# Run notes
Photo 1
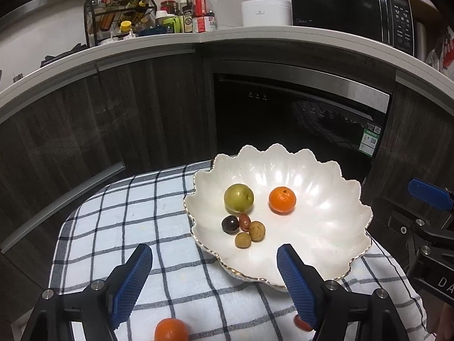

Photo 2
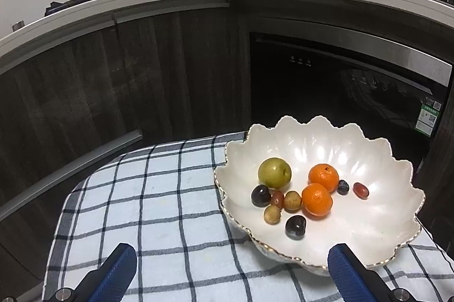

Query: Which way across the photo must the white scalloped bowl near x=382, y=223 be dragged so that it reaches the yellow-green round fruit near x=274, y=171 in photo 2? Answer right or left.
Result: left
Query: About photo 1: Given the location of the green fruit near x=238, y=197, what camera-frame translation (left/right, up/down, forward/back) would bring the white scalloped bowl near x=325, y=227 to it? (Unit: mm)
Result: 149 left, 50 up and 17 forward
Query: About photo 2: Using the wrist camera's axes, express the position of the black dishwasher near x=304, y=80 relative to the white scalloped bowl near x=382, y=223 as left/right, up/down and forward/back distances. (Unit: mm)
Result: 6 left, 339 up and 325 forward
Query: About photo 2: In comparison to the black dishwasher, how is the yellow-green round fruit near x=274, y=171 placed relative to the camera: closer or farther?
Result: closer
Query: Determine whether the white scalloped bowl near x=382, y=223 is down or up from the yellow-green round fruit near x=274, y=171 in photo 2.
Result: down
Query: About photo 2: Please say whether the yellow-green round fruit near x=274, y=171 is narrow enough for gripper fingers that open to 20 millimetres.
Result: no
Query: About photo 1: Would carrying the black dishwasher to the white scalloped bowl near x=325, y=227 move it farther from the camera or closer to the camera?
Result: closer
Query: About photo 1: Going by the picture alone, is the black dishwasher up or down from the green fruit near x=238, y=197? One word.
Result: up
